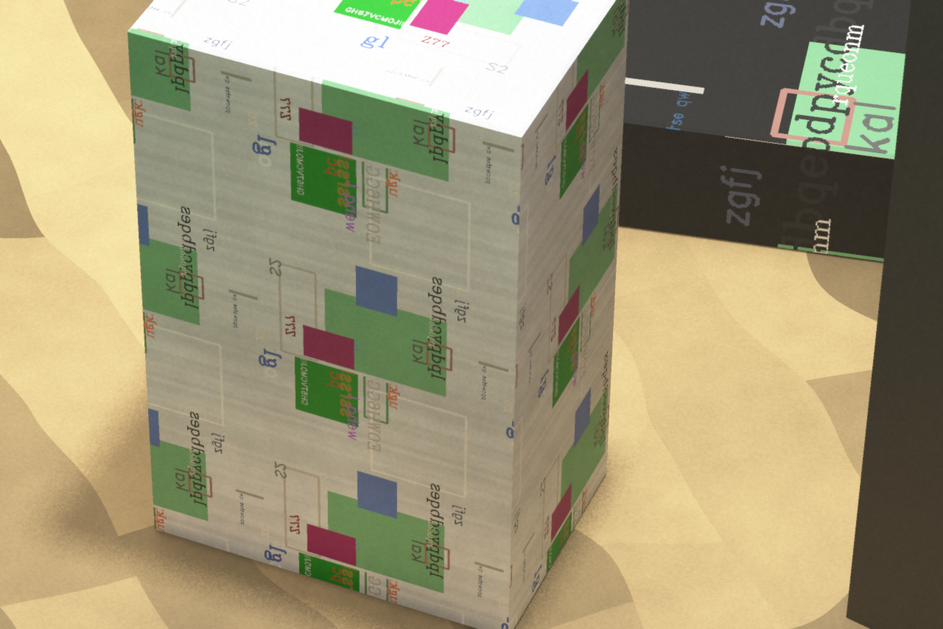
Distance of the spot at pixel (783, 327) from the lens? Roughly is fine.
1.03 meters or so.
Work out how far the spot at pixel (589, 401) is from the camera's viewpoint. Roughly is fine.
Around 0.95 meters.
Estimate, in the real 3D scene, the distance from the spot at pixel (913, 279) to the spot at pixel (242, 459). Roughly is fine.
That's roughly 0.17 meters.
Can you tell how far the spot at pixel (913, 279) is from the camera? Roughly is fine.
0.87 meters or so.
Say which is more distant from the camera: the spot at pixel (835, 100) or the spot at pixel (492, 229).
The spot at pixel (835, 100) sits farther back.
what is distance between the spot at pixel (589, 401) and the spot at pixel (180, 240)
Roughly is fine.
It comes to 0.11 meters.
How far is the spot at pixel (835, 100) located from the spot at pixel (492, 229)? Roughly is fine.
Around 0.21 meters, point to point.
